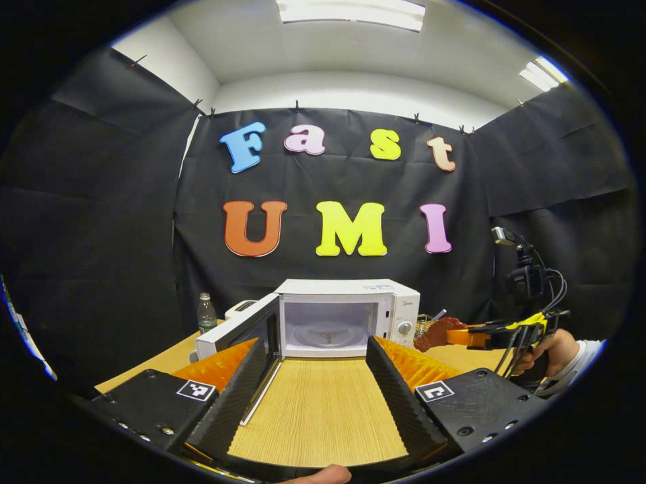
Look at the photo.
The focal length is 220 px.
> From the camera's point of view, is the plastic bottle near (204,313) or the spot at pixel (459,151) farther away? Answer in JSON.
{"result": "spot at pixel (459,151)"}
> From where this photo was taken, how far away is the spot at pixel (214,144), in millimetres? Answer in JSON.
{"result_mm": 960}
> How far does the camera sit from the spot at pixel (395,318), in millimetres? Answer in JSON.
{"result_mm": 505}
> camera-to-spot at pixel (325,167) minus camera-to-spot at pixel (204,380), in millimetres? Answer in JSON.
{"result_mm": 945}
> Camera-to-spot at pixel (373,296) range, in millimetres? Answer in JSON.
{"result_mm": 531}
> What is the depth value of the spot at pixel (288,271), in millimetres? Answer in JSON.
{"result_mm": 936}
> How much distance lies between the plastic bottle near (204,313) and the spot at pixel (459,151), point to point, in millimetres? Answer in JSON.
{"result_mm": 1575}
